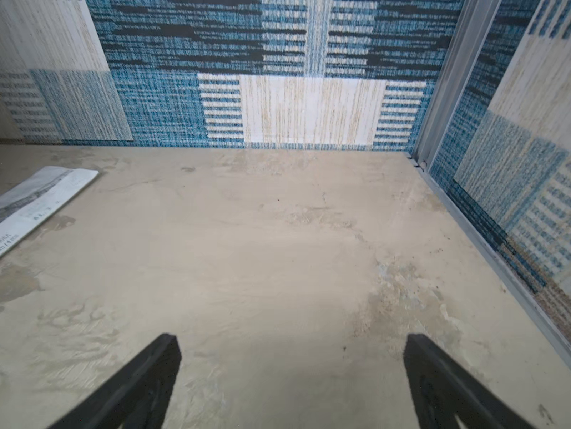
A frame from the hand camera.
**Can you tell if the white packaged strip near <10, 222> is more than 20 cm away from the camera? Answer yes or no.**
yes

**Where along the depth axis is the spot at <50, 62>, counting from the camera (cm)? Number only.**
40.4

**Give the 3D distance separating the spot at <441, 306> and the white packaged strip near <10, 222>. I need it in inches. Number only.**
18.3

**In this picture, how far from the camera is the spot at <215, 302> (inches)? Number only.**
8.7

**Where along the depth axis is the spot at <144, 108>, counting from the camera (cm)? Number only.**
44.3

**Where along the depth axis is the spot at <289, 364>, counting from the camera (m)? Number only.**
0.185

